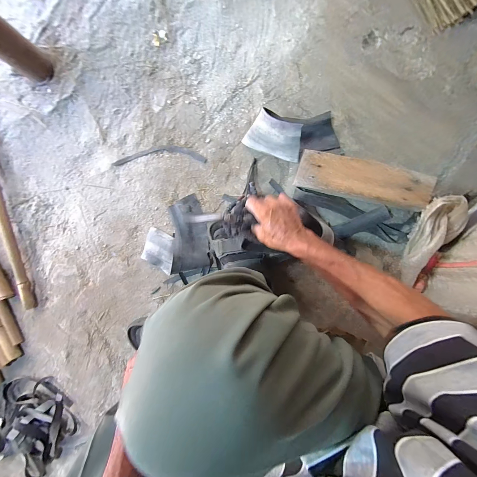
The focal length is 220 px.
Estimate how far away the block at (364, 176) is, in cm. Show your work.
Opposite edges: (297, 168), (432, 194)
Physical size ≈ 32.3 cm
Apparent size = √((432 - 297)² + (194 - 168)²) = 137 px
Depth = focal length × physical size / apparent size = 220 × 32.3 / 137 = 51.9 cm
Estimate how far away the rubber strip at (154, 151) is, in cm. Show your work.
Opposite edges: (112, 163), (206, 158)
Physical size ≈ 26.5 cm
Apparent size = √((206 - 112)² + (163 - 158)²) = 94 px
Depth = focal length × physical size / apparent size = 220 × 26.5 / 94 = 62.0 cm
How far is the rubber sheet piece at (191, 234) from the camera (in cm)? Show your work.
Opposite edges: (187, 195), (190, 271)
Physical size ≈ 20.3 cm
Apparent size = √((190 - 187)² + (271 - 195)²) = 76 px
Depth = focal length × physical size / apparent size = 220 × 20.3 / 76 = 58.8 cm
